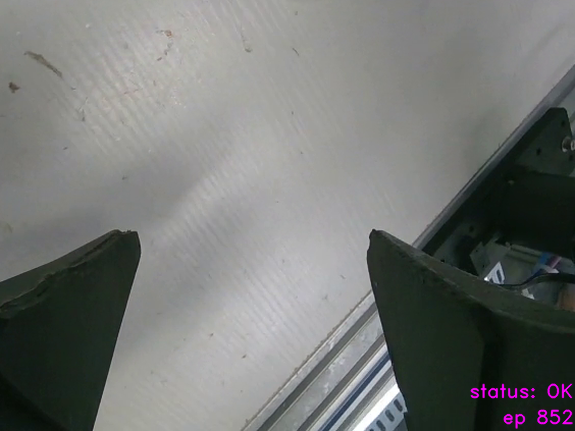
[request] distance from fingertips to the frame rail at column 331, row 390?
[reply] Looks like 19.3 centimeters.
